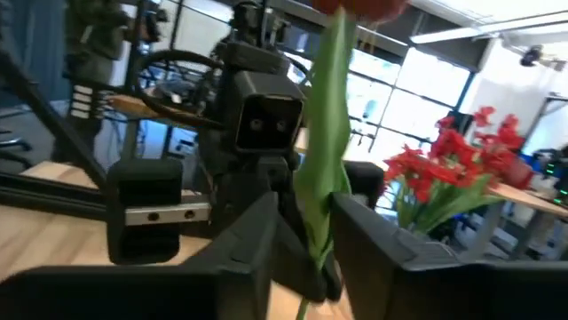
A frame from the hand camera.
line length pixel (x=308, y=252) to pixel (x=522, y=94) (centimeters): 519.8
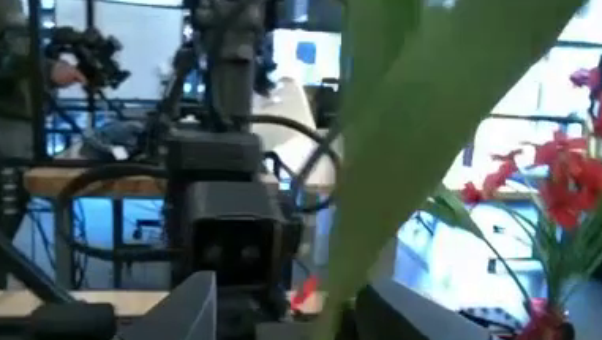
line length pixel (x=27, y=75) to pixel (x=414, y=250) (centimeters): 276.2
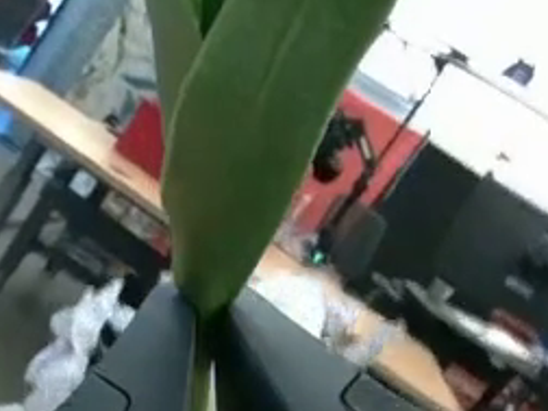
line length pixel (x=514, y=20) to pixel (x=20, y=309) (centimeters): 310.9
